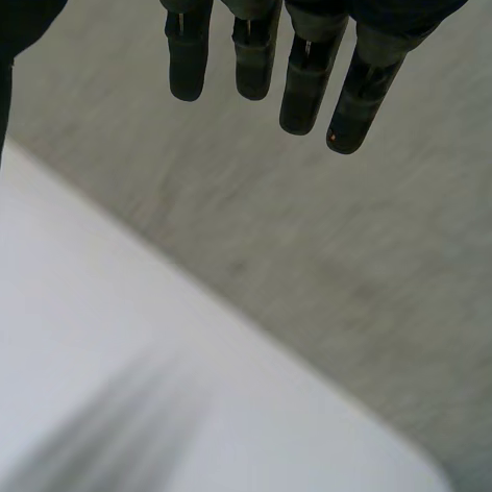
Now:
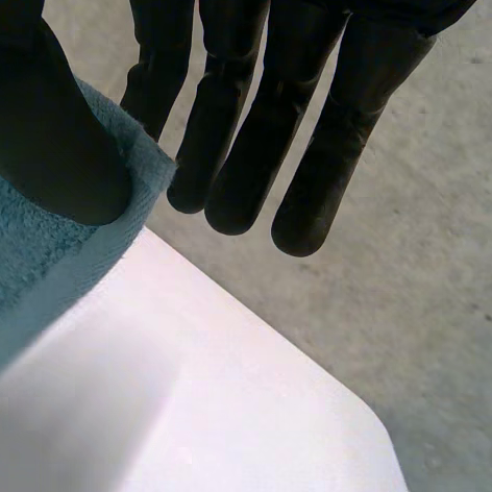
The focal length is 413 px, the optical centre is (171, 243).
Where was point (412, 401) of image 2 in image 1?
[472, 455]
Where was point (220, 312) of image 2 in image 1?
[274, 368]
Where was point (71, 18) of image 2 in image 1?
[131, 111]
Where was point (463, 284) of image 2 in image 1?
out of view
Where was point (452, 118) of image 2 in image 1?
[487, 184]
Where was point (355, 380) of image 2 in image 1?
[411, 432]
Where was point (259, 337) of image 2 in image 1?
[311, 391]
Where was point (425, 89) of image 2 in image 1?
[458, 159]
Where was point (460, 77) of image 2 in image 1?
[491, 148]
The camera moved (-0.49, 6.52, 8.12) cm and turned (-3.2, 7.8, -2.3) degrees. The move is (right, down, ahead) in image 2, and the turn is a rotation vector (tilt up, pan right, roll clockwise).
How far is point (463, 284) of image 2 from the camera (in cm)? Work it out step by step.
Same point in image 1: out of view, so can't triangulate
Estimated depth ≈ 56.0 cm
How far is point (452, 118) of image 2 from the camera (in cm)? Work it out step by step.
Same point in image 1: (487, 184)
Lens distortion: too large to triangulate
Estimated depth ≈ 52.4 cm
